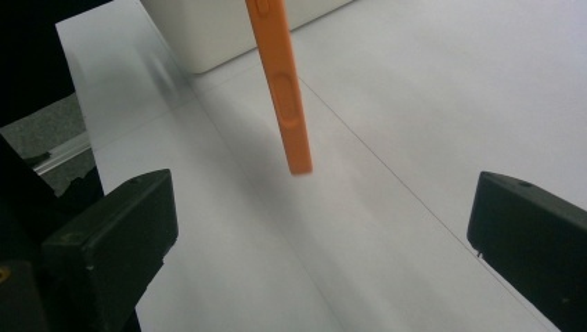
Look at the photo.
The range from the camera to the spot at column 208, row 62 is 299 millimeters.
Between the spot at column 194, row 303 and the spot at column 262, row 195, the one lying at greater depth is the spot at column 262, row 195.
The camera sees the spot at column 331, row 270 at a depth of 195 millimeters.
